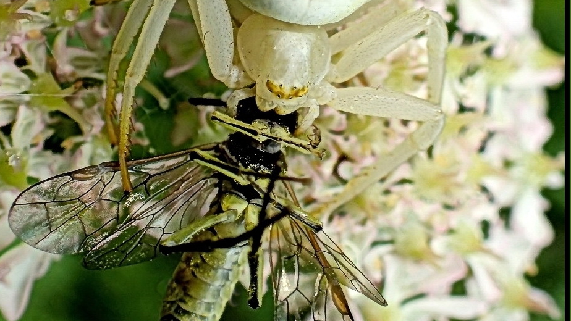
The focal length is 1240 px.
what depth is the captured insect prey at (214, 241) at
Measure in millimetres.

39 millimetres

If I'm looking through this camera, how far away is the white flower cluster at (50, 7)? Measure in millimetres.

43 millimetres

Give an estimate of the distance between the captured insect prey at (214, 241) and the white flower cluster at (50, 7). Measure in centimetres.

1.1 centimetres

